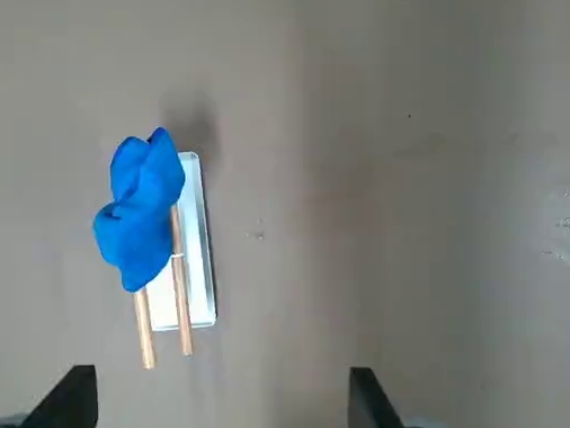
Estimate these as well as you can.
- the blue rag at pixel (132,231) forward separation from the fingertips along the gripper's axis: 27.7 cm.
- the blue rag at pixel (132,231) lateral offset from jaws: 11.1 cm to the left.
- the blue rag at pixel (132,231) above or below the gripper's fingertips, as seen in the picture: Above.
